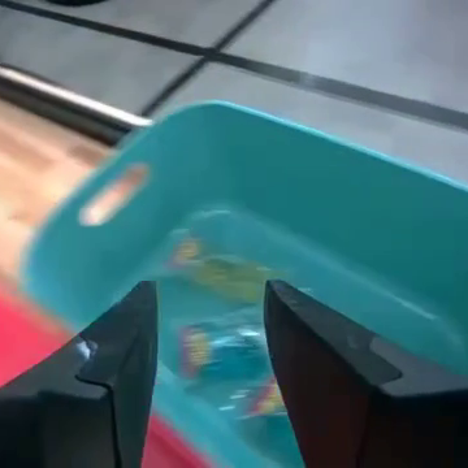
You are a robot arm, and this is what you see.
In camera coordinates, the teal bin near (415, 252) has a depth of 20.3 cm.
To grasp the teal bin, the jaws have to slide right.
